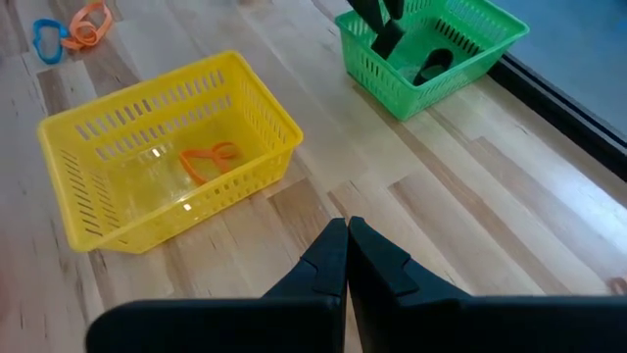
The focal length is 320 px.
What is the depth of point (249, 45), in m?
0.354
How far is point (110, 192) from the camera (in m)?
0.249
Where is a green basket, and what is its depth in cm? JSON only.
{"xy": [464, 25], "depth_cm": 33.9}
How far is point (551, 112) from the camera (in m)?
0.306
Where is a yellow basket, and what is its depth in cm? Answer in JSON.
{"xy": [131, 197], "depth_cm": 25.1}
